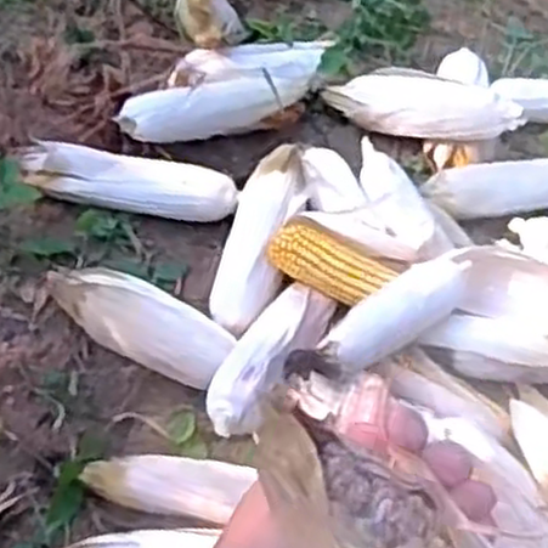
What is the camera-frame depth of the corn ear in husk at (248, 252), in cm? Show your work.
Opposite edges: (291, 145), (234, 336)
True size across the view ≈ 21.0 cm
Size in the image = √((291 − 234)² + (336 − 145)²) = 199 px
Focal length ≈ 930 px
Distance from the camera = focal length × true size / size in the image = 930 × 21.0 / 199 = 98.1 cm
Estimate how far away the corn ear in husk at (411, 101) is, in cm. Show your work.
Opposite edges: (321, 93), (524, 120)
True size across the view ≈ 24.0 cm
Size in the image = √((524 − 321)² + (120 − 93)²) = 205 px
Distance from the camera = focal length × true size / size in the image = 930 × 24.0 / 205 = 108.9 cm
